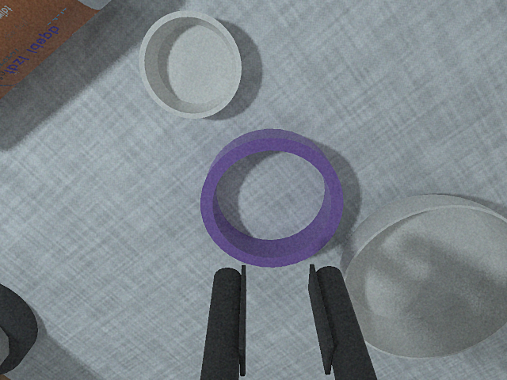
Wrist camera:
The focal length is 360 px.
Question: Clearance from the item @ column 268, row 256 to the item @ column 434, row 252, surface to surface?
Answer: 0.6 in

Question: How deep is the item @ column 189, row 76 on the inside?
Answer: 0.6 in

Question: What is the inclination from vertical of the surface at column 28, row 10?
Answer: 44°

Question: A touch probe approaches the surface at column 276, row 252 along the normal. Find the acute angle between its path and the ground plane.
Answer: 0°

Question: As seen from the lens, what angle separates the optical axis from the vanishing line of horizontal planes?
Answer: 67°

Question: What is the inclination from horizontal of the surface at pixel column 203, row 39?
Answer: 0°

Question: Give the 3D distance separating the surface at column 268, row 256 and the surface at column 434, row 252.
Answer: 4.9 in

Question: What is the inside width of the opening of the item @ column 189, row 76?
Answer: 2.0 in

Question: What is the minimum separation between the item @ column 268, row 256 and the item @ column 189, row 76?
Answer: 0.9 in

